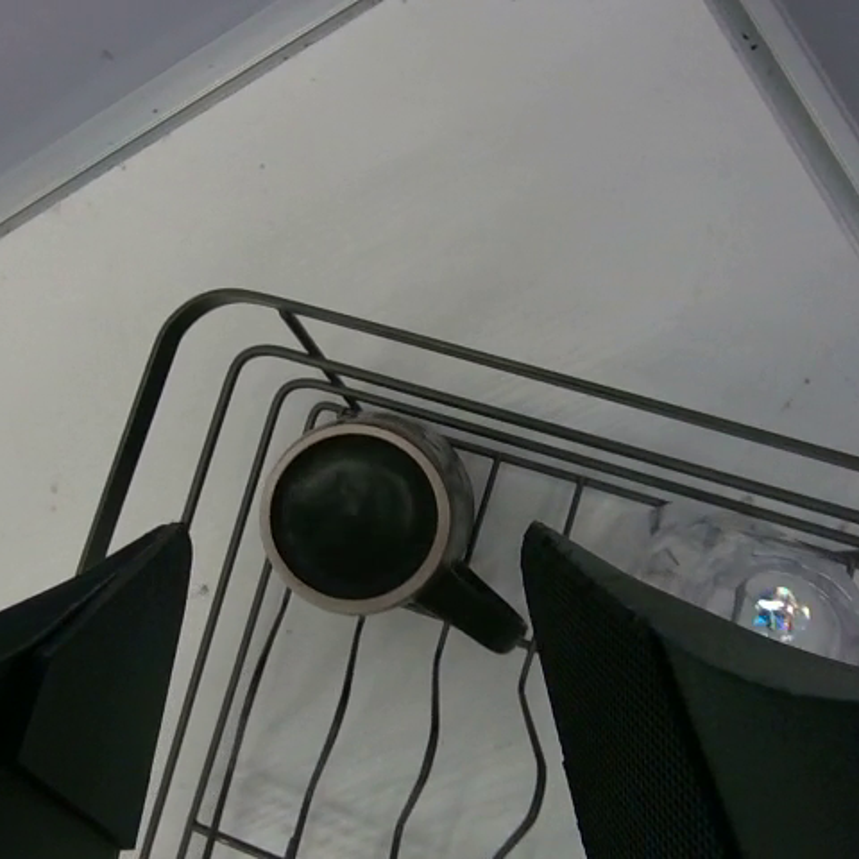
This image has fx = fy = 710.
- Where does the dish rack @ (500,437) sit laterally compared with the fingertips?
- 5.5 cm to the right.
- What's the depth of the dish rack @ (500,437) in this frame?
- 26.6 cm.
